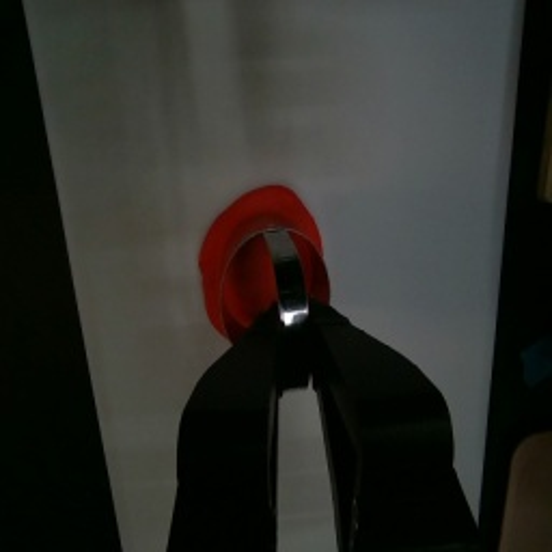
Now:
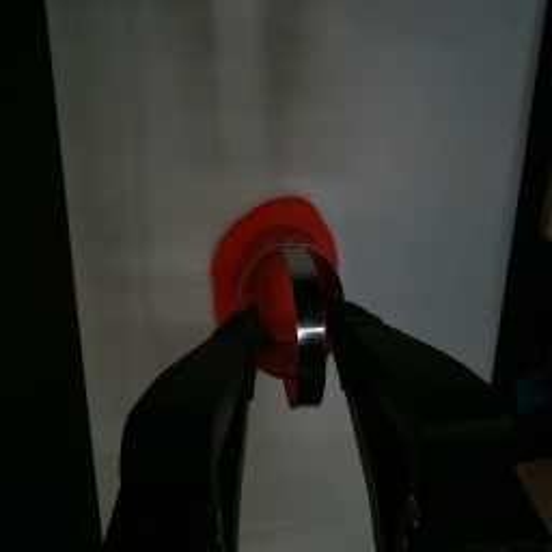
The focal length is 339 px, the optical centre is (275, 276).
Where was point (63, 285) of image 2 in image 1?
[66, 285]
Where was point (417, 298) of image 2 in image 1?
[407, 274]
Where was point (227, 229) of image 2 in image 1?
[212, 221]
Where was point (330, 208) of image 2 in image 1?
[312, 191]
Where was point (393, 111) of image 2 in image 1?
[370, 87]
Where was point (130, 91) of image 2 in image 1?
[113, 99]
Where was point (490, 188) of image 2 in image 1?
[479, 155]
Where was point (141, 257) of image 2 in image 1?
[134, 254]
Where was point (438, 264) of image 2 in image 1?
[428, 237]
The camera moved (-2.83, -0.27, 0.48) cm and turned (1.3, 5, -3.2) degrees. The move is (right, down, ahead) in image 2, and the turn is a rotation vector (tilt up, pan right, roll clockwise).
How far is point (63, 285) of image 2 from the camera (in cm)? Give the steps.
In image 1: (66, 285)
Lens distortion: small
Corrected for the turn = (66, 285) rotated by (-1.3, -5, 3.2) degrees = (22, 280)
Disparity in x = 22 − 63 = -41 px
Pixels from centre = 22 − 275 = -253 px
Depth = (focal length × move right − pixels from centre × move ahead) / disparity = (339 × (-2.83) − (-253) × 0.48) / (-41) = (-959.37 − (-121.44)) / (-41) = -837.93 / (-41) = 20.4 cm
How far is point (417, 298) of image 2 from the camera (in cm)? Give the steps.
In image 1: (407, 274)
Lens distortion: small
Corrected for the turn = (407, 274) rotated by (-1.3, -5, 3.2) degrees = (374, 288)
Disparity in x = 374 − 417 = -43 px
Pixels from centre = 374 − 275 = 99 px
Depth = (focal length × move right − pixels from centre × move ahead) / disparity = (339 × (-2.83) − 99 × 0.48) / (-43) = (-959.37 − 47.52) / (-43) = -1006.89 / (-43) = 23.4 cm
